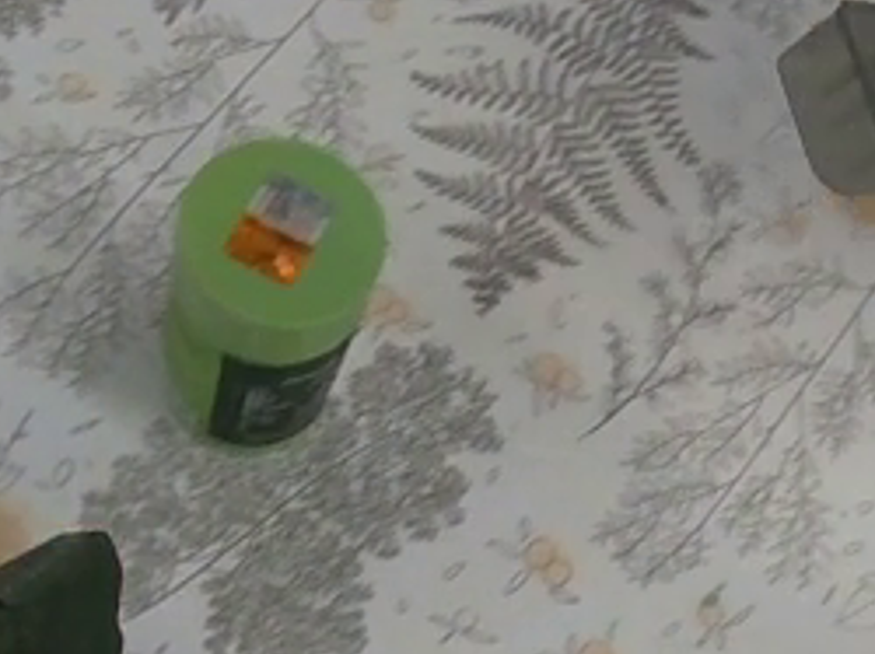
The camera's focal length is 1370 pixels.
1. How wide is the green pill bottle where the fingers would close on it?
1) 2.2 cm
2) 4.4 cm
2
